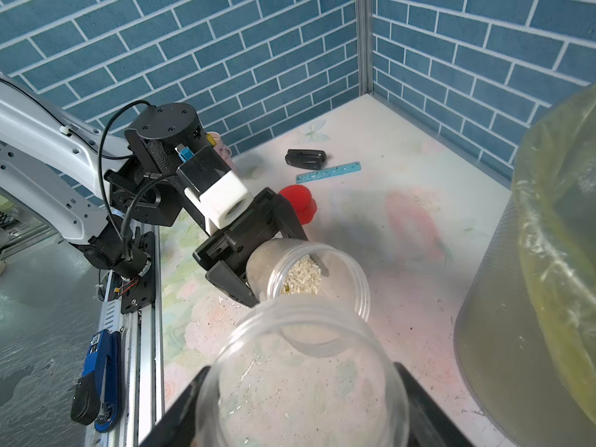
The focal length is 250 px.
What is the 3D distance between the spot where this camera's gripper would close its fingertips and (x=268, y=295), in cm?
9.7

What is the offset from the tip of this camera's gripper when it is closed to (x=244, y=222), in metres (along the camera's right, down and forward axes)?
(-0.050, -0.054, 0.144)

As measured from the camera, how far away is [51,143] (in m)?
0.304

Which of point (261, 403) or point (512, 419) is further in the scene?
point (512, 419)

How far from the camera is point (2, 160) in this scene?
0.353 m

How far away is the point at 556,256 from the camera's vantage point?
4.95 inches

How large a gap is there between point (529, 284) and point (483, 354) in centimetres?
16.4

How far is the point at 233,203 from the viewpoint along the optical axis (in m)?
0.174

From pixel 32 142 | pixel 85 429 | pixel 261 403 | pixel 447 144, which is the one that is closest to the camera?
pixel 261 403

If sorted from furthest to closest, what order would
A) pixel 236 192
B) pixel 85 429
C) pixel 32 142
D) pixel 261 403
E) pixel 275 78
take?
pixel 275 78
pixel 85 429
pixel 32 142
pixel 236 192
pixel 261 403

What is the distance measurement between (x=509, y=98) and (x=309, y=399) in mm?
585

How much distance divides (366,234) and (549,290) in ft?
1.256

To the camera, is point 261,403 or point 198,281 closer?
point 261,403

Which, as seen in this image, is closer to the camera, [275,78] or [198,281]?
[198,281]

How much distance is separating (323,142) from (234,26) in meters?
0.336

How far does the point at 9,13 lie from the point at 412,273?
34.17 inches

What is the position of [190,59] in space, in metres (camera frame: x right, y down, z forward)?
(-0.266, -0.375, 0.626)

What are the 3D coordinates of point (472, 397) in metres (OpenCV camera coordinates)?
(0.223, 0.209, 0.319)

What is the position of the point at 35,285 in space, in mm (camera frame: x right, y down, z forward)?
(-666, 147, 622)

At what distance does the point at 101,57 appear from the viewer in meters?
0.563

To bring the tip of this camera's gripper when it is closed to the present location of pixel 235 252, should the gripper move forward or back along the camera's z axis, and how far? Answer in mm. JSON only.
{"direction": "forward", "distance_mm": 143}

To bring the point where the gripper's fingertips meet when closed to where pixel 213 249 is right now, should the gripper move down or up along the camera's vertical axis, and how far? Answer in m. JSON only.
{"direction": "up", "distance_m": 0.030}

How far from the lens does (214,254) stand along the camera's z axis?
0.234m

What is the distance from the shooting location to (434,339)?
1.213ft

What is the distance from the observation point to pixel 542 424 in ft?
0.678

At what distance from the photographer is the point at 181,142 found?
245 millimetres

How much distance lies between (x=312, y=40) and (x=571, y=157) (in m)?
0.673
